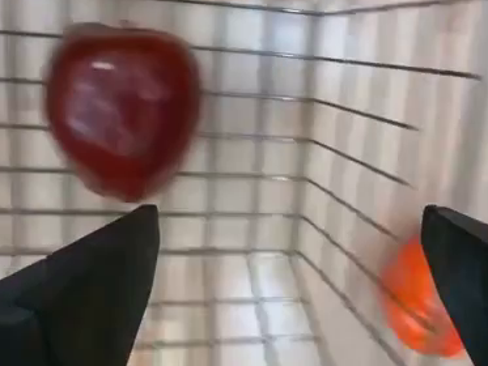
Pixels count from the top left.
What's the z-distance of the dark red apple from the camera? 176 millimeters
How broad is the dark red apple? 66 millimeters
